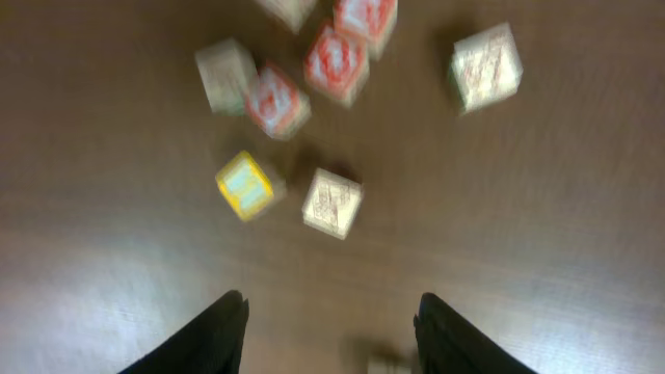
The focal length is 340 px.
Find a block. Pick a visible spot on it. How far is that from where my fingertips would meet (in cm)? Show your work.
Where the fingertips would meet: pixel (328, 309), depth ≈ 9.5 cm
Block: pixel (334, 201), depth ≈ 20.9 cm
Forward = object depth - fingertip depth = 20.9 - 9.5 = 11.4 cm
Right of the fingertips ≈ 0.3 cm
Down from the fingertips ≈ -2.5 cm
Straight-line distance = √(forward² + right² + down²) = √(11.4² + 0.3² + (-2.5)²) = 11.7 cm
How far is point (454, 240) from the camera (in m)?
0.228
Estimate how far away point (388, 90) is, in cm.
22.5
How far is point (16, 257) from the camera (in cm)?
29.9
